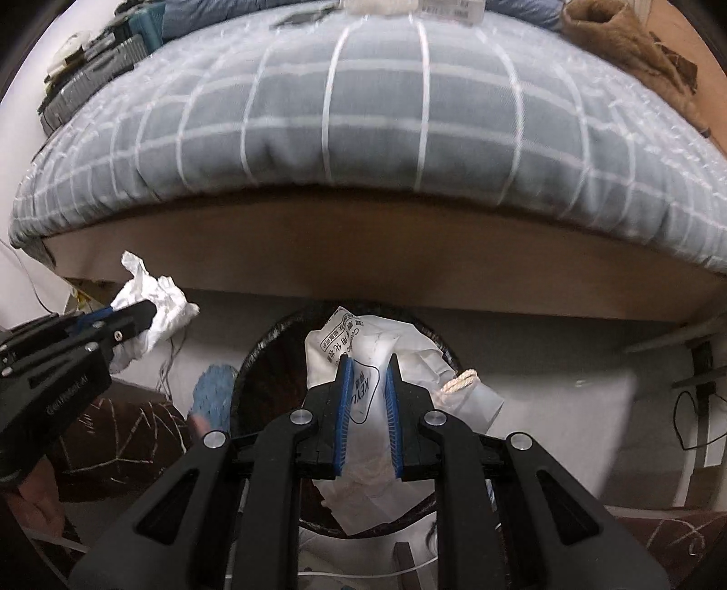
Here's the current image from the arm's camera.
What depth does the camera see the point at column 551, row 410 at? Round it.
Estimated at 48 cm.
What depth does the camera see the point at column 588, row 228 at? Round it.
Estimated at 15 cm.
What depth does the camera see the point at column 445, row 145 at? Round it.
Estimated at 12 cm.
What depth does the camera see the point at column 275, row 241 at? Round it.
Estimated at 23 cm.
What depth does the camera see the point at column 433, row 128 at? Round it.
Estimated at 12 cm.
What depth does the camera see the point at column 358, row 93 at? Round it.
Estimated at 11 cm.
